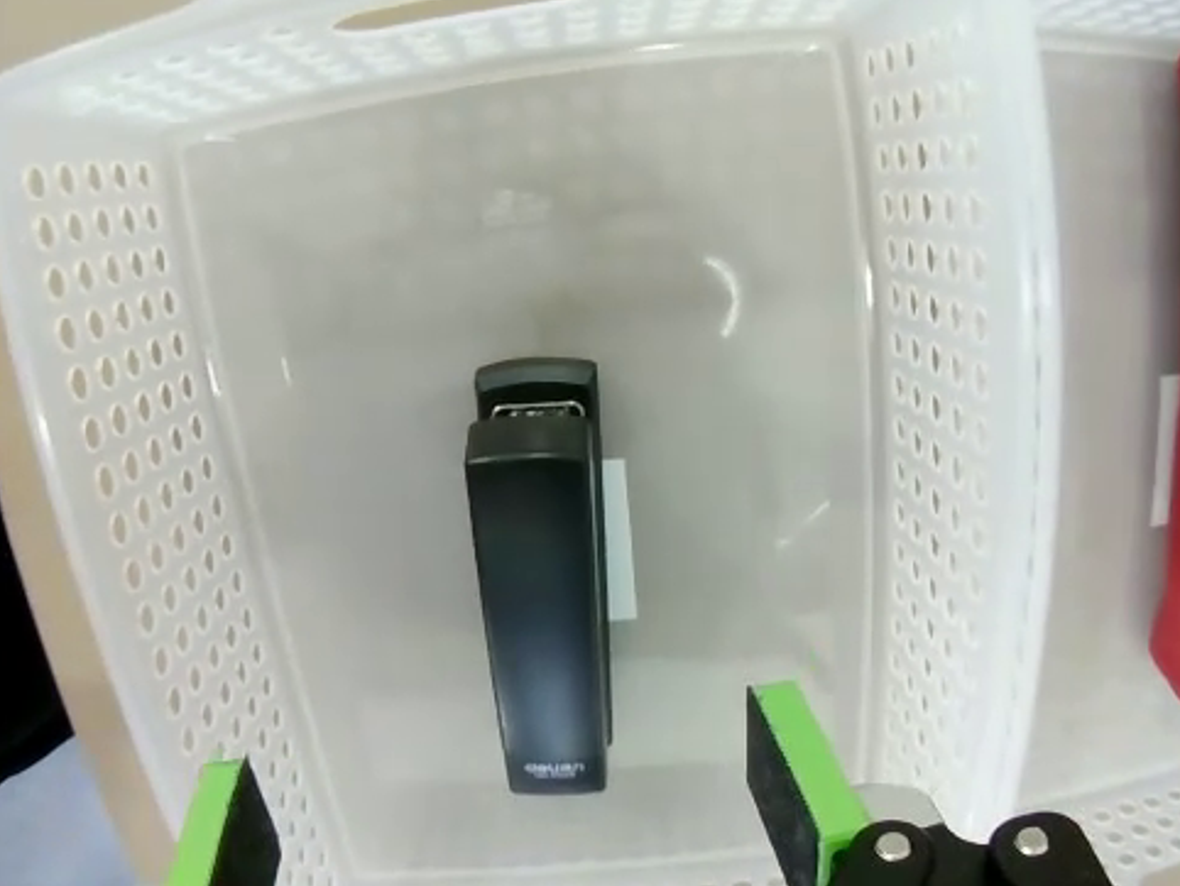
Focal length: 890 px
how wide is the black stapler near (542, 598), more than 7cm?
Nope.
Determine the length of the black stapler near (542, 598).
0.118m.
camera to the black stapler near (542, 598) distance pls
0.205m.
